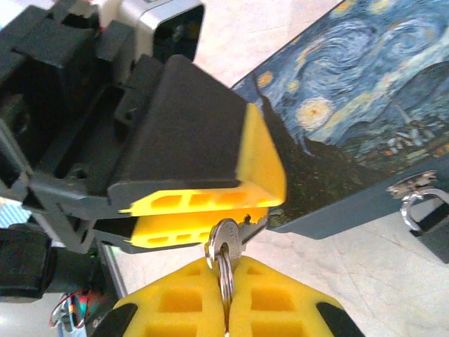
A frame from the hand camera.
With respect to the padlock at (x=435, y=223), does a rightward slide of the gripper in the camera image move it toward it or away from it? toward it
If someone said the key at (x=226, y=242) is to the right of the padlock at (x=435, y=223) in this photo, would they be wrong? yes
